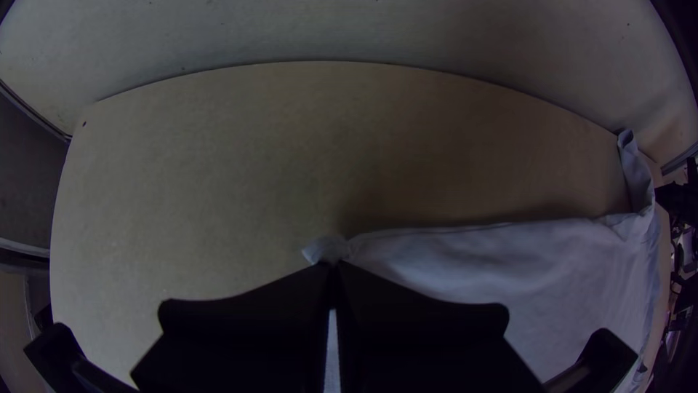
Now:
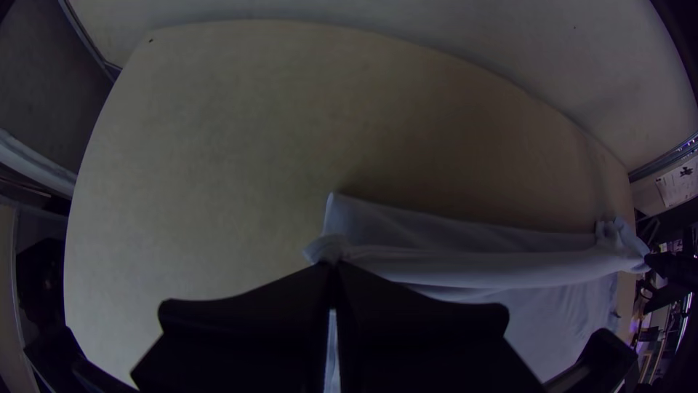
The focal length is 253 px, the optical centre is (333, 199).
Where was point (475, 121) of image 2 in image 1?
[516, 189]
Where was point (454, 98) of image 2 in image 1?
[485, 157]
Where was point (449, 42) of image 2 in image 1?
[469, 56]
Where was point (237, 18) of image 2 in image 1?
[167, 74]
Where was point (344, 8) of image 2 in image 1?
[299, 29]
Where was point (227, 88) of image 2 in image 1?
[149, 203]
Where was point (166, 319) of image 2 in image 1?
on the gripper
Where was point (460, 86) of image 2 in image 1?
[493, 131]
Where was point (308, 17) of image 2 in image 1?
[253, 54]
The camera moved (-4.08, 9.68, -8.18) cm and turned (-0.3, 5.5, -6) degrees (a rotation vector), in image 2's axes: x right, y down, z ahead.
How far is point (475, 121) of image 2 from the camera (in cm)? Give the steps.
Same point in image 1: (516, 189)
Lens distortion: too large to triangulate
Depth by eye ≈ 24.9 cm
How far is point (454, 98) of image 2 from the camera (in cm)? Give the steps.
Same point in image 1: (485, 157)
Lens distortion: too large to triangulate
Depth by eye ≈ 25.2 cm
